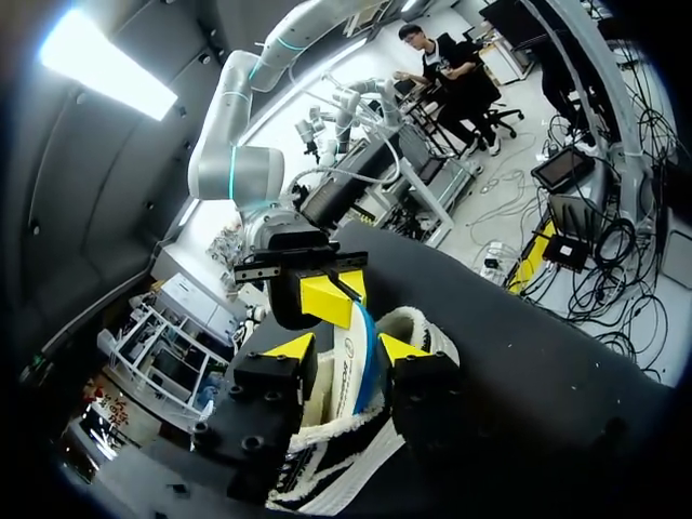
distance camera the spot at (298,167)
Answer in m. Digits only. -> 4.09
Tell me how far into the scene the spot at (196,322) sits, measured from the camera. Answer in m. Digits only. -> 3.12
From where the camera stands, is the spot at (529,234) or the spot at (399,186) closer? -> spot at (529,234)
Find the depth of the spot at (351,195). Answer in m. Digits only. -> 1.23
Can you tell how far the spot at (386,147) is from the camera? Answer in m. Digits only. -> 1.18
